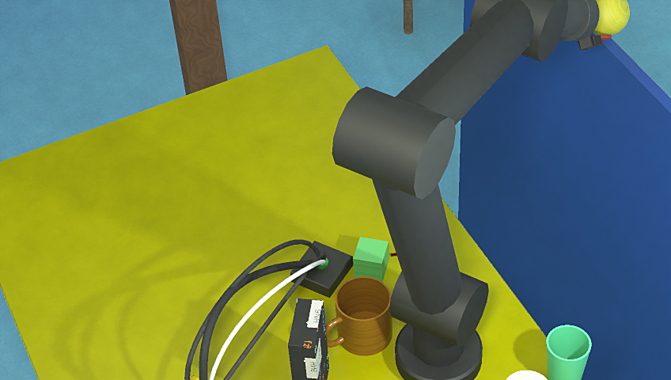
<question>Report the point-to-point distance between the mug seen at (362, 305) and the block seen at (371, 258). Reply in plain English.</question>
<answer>Looks like 0.3 feet.</answer>
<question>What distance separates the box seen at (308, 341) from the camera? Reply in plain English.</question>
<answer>It's roughly 6.3 feet from the lens.</answer>
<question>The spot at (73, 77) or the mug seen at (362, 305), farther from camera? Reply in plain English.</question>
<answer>The spot at (73, 77) is further.</answer>
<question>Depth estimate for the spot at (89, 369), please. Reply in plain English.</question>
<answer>6.9 feet or so.</answer>
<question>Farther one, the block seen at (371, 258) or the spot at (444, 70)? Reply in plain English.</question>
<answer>The block seen at (371, 258) is further away.</answer>
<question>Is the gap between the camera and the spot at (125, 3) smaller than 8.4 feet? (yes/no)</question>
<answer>No.</answer>
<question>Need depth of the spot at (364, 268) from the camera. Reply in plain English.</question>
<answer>I'd estimate 7.2 feet.</answer>
